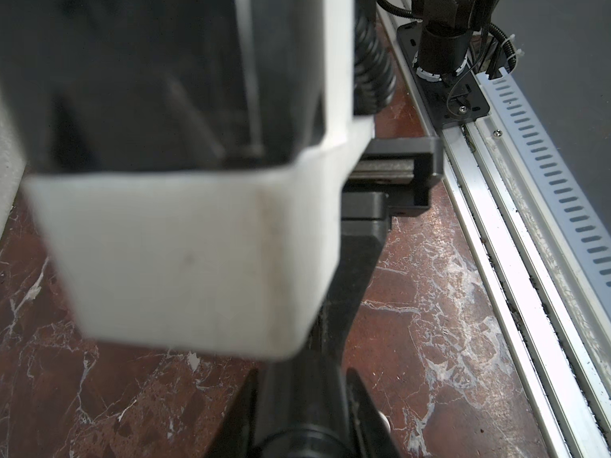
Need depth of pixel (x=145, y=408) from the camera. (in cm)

31.0cm

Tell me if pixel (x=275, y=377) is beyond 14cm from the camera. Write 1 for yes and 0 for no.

0

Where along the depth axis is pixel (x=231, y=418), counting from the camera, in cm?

7.0cm

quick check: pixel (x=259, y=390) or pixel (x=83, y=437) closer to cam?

pixel (x=259, y=390)

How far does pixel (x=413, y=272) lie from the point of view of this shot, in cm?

30.6cm

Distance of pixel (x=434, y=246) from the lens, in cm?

31.2cm

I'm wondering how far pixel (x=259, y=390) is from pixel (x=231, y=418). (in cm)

0.9cm

